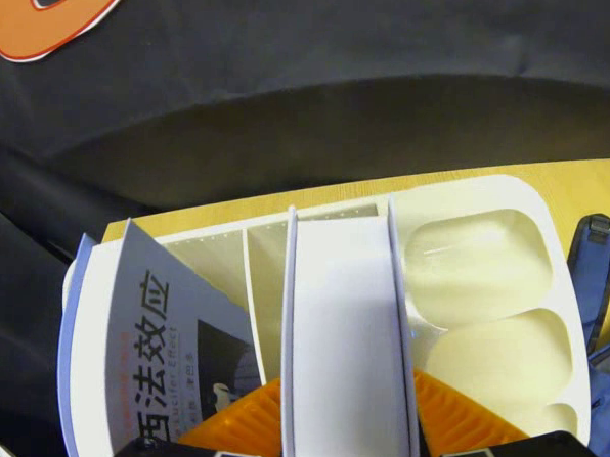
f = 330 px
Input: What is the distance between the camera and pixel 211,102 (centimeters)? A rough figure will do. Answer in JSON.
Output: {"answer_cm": 31}
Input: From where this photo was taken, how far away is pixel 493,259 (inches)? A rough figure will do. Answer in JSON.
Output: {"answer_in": 6}
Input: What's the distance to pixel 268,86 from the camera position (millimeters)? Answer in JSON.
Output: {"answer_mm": 298}
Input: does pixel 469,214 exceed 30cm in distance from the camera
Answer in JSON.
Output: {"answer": false}
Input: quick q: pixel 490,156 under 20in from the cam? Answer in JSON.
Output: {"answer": true}
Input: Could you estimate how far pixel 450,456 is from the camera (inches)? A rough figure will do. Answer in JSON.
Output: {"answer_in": 2}
